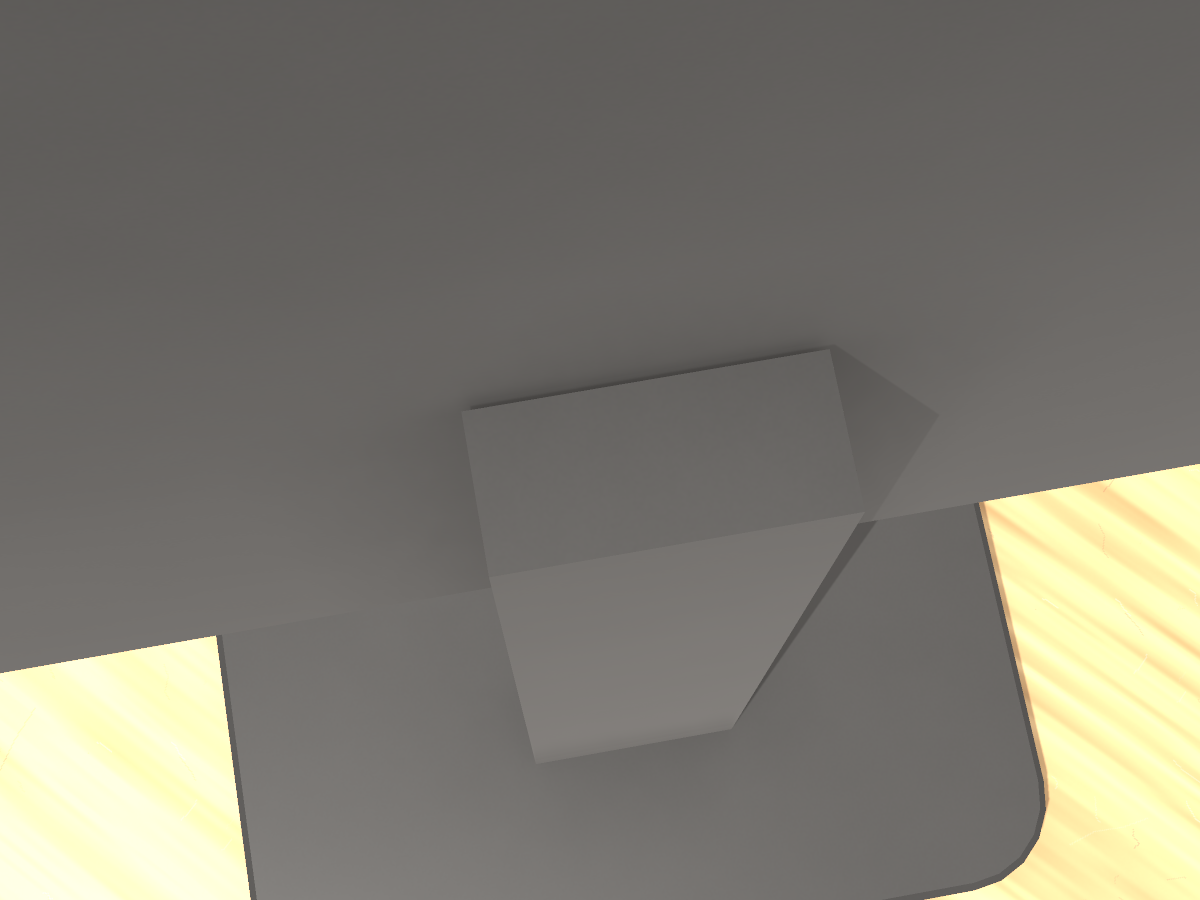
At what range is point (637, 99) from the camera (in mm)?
197

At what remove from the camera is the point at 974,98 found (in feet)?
0.696

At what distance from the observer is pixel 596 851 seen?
53.6cm

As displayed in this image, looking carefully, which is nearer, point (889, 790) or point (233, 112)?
point (233, 112)

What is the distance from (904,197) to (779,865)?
33.1 cm

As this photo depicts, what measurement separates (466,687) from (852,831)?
0.113m

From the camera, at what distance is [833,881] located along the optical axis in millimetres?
535

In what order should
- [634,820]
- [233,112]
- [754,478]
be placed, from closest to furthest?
[233,112], [754,478], [634,820]

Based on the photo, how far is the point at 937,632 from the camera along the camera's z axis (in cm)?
55.2

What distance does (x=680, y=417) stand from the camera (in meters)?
0.287

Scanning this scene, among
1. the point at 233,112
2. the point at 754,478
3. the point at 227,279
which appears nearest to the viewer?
the point at 233,112

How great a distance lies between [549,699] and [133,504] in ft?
0.437

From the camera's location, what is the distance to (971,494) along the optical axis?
422 mm

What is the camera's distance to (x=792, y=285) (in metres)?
0.263

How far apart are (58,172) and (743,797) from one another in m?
0.383

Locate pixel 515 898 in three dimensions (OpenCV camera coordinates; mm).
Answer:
(-23, 122, 533)

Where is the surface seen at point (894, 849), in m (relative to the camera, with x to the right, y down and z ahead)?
(0.080, 0.109, 0.537)

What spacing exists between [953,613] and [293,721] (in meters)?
0.187

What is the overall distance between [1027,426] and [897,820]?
0.657 feet

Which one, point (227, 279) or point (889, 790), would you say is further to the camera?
point (889, 790)

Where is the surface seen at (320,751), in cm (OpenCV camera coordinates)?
(-7.7, 8.3, 54.3)

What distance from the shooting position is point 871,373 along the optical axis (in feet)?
1.027
